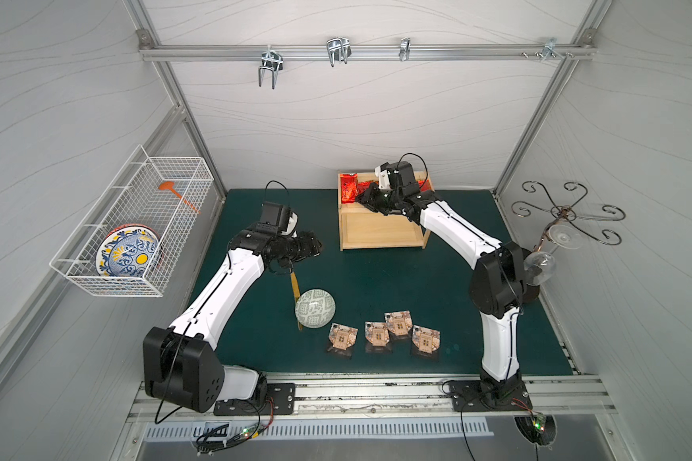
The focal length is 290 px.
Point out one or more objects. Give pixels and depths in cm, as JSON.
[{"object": "blue yellow patterned plate", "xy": [133, 249], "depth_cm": 63.6}, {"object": "green patterned round bowl", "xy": [315, 307], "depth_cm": 90.2}, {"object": "white wire basket", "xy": [139, 234], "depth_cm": 62.4}]
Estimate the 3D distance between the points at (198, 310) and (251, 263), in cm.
11.8
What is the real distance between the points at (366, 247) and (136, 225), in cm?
67.3
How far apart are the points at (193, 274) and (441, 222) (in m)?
0.885
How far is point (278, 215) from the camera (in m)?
0.635
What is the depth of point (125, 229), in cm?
60.9
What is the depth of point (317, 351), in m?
0.828
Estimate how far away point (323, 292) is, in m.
0.892
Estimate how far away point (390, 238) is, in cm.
105.8
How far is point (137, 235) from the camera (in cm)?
62.9
